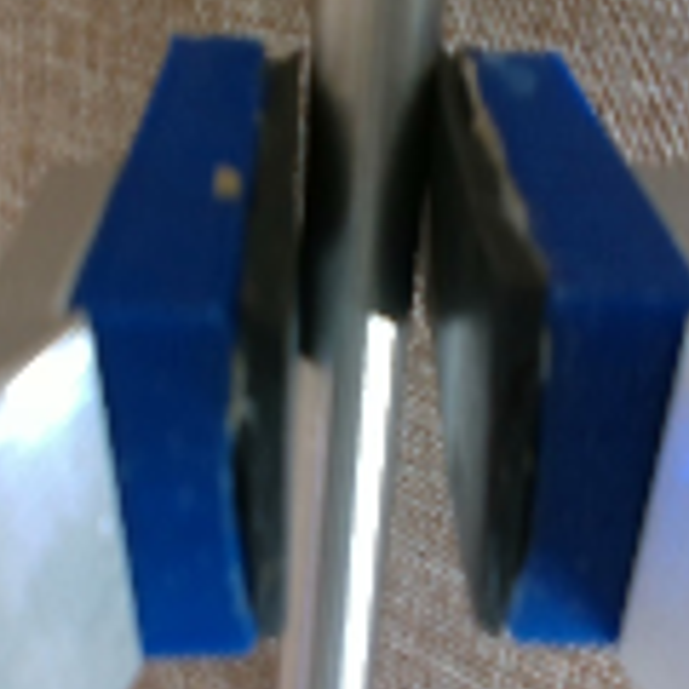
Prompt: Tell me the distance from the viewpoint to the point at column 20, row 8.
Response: The distance between the lens and the point at column 20, row 8 is 18.7 in.

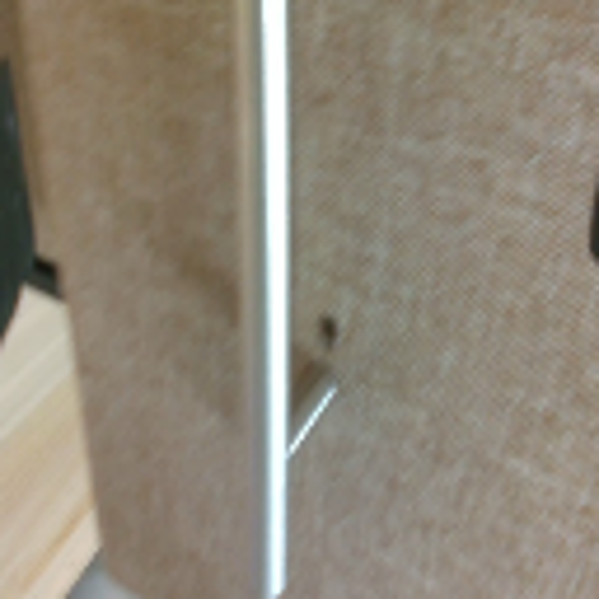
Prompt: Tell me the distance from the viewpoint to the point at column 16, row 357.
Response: The distance between the lens and the point at column 16, row 357 is 19.9 in.

